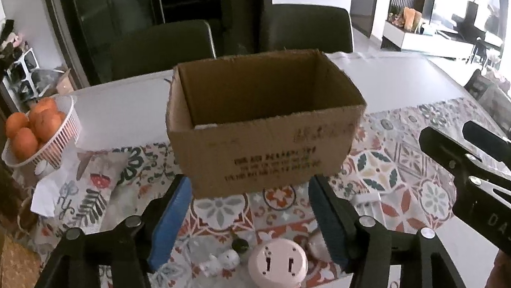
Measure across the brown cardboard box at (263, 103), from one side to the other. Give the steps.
Real size ≈ 19.8 cm
Opposite edges: (258, 54), (274, 186)
Apparent size = √((274 − 258)² + (186 − 54)²) = 133 px
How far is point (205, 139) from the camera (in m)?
0.226
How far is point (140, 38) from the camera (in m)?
0.613
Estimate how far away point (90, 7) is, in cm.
112.0
